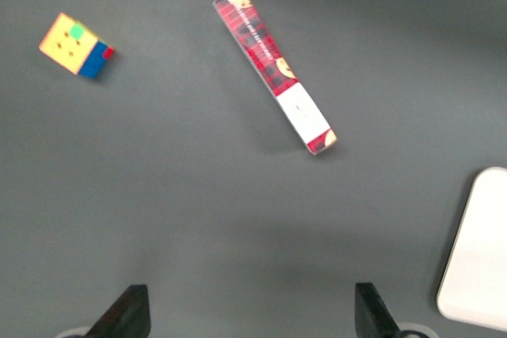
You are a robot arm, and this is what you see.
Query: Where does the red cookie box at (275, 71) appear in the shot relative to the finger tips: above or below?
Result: Above
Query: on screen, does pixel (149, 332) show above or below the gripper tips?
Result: Below
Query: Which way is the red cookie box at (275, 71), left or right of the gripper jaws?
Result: Right!
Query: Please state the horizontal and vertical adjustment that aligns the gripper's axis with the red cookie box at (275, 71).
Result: 15 mm right / 132 mm up
